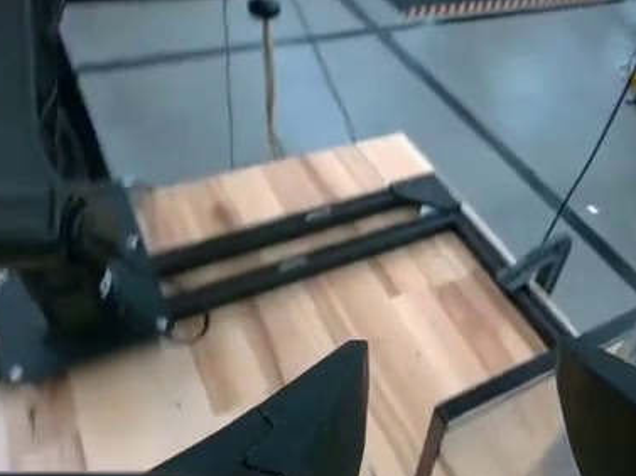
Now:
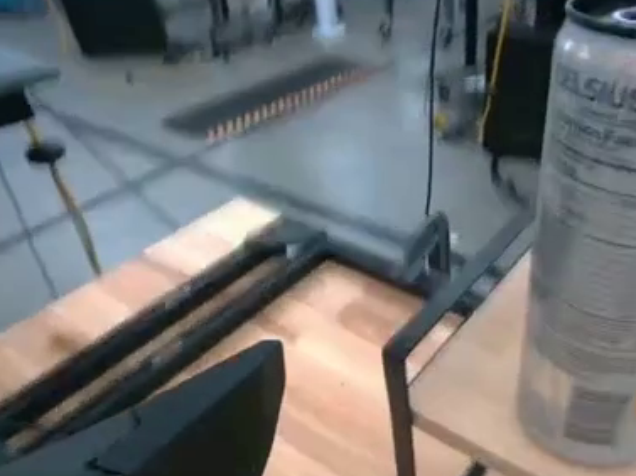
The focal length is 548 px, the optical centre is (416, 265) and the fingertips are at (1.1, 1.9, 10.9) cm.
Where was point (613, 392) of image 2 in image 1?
out of view
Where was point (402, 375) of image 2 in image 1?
[443, 428]
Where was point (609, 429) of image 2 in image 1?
out of view
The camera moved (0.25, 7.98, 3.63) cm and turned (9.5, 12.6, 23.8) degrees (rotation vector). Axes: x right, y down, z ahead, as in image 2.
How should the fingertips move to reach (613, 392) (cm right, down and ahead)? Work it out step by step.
Same point in image 1: out of view, so can't triangulate
Depth: about 18.0 cm
Right of the camera = (x - centre x) * depth / focal length = (613 - 416) * 18.0 / 548 = 6.5 cm
Down from the camera = (y - centre y) * depth / focal length = (392 - 265) * 18.0 / 548 = 4.2 cm
From the fingertips = (right, down, depth) - fingertips = (6.5, 4.2, 18.0) - (1.1, 1.9, 10.9) = (5.4, 2.3, 7.1) cm
If I closed now, would that point be between the fingertips? no
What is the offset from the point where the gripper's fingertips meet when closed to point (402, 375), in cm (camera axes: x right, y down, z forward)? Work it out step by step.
Same point in image 1: (443, 428)
Lens distortion: small
Corrected for the turn = (443, 428) rotated by (-9.5, -12.6, -23.8) degrees = (411, 529)
Shift in y = 529 - 375 = 154 px
Pixels from centre = 529 - 265 = 264 px
Depth = (focal length * move down - pixels from centre * move ahead) / shift = (548 * 7.98 - 264 * 3.63) / 154 = (4373.04 - 958.32) / 154 = 3414.72 / 154 = 22.2 cm
Right of the camera = (x - centre x) * depth / focal length = (402 - 416) * 22.2 / 548 = -0.6 cm
Down from the camera = (y - centre y) * depth / focal length = (375 - 265) * 22.2 / 548 = 4.5 cm
From the fingertips = (right, down, depth) - fingertips = (-0.6, 4.5, 22.2) - (1.1, 1.9, 10.9) = (-1.7, 2.6, 11.3) cm
If I closed now, would that point be between the fingertips? no
